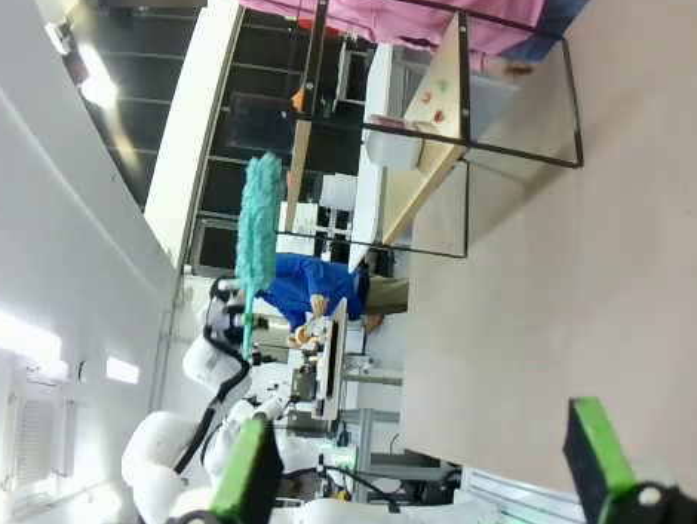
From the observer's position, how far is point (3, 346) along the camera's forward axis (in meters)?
2.348

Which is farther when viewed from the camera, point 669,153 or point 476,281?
point 476,281

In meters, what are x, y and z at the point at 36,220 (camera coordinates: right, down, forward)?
(-1.690, -0.229, 2.585)

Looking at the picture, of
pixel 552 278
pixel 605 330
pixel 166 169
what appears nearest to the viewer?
pixel 605 330

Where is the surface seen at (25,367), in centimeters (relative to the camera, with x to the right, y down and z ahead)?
(-178.4, 57.8, 258.0)

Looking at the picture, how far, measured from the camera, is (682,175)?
0.380 metres

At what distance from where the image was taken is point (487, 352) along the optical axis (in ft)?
2.551

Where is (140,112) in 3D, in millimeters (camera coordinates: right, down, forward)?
(-1818, -1311, 4358)

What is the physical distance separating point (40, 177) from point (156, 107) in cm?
201.4

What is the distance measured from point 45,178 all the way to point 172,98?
2027mm

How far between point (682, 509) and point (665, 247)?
1.263ft

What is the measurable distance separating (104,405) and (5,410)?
143.6cm

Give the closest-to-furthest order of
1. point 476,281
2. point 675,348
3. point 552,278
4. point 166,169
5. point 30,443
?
point 675,348 → point 552,278 → point 476,281 → point 30,443 → point 166,169

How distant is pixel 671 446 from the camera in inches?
13.79

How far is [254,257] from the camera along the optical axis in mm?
1024

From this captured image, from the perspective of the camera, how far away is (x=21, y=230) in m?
2.446

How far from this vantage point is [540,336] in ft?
2.001

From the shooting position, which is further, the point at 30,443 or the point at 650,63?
the point at 30,443

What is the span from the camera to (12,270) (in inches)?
94.13

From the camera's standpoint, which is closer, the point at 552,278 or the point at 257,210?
the point at 552,278

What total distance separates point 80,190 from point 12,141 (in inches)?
35.11

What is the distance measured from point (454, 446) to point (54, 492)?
313.0cm

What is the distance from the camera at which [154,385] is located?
15.919 ft
